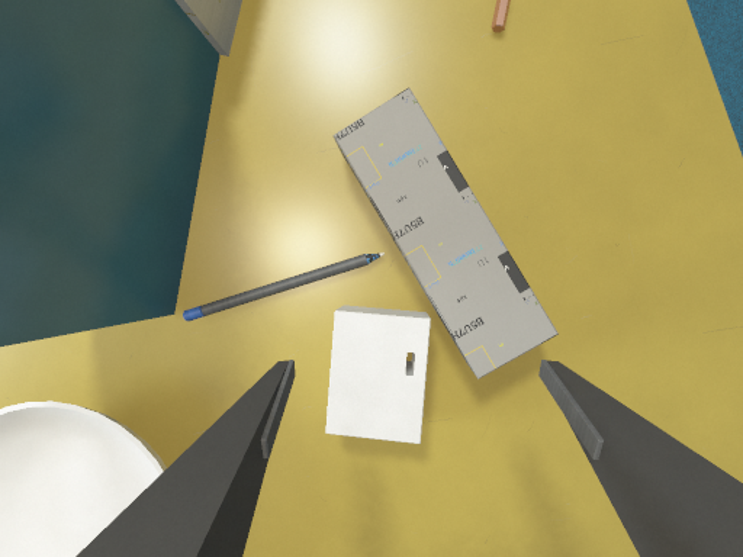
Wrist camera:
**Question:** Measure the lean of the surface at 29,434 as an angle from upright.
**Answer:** 49°

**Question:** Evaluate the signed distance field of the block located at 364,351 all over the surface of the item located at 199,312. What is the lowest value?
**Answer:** 0.7 inches

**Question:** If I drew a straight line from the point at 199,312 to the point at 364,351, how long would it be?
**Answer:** 4.3 inches

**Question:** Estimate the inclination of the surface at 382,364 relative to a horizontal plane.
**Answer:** 0°

